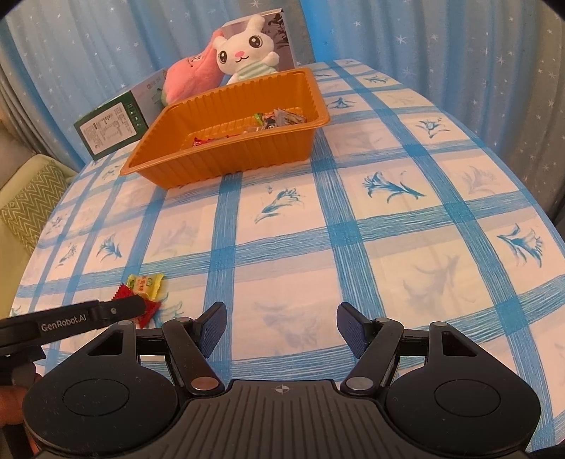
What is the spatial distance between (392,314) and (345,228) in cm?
9.3

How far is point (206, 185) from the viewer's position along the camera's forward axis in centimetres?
33.6

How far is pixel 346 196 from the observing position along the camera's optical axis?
265 millimetres

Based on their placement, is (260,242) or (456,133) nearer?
(260,242)

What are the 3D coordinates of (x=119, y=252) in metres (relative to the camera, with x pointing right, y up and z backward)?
(-0.209, -0.010, -0.296)

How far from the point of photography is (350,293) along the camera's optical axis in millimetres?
198

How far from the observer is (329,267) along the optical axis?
21.8 cm

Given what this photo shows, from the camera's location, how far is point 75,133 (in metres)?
0.973

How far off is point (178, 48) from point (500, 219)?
3.186 ft

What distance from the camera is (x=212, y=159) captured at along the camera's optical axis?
302 mm

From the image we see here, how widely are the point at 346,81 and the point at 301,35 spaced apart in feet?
0.962

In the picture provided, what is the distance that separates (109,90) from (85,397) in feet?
3.967

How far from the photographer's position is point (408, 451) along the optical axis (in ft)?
0.111

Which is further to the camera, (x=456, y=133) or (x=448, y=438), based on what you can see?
(x=456, y=133)

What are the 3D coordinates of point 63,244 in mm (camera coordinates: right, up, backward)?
(-387, 0, -351)

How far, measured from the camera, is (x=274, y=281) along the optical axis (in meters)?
0.221

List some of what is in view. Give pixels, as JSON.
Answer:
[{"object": "green cushion", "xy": [28, 204]}]
